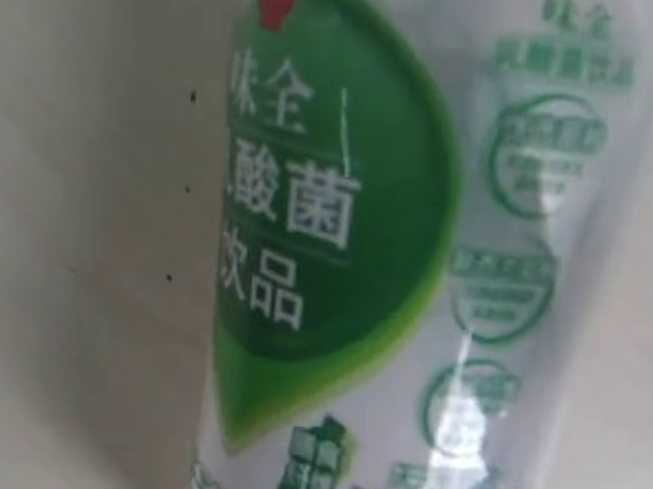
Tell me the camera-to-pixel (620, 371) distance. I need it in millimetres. 178 millimeters
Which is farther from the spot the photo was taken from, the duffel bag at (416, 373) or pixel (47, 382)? not in this picture
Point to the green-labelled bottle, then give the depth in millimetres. (366, 306), 108 millimeters
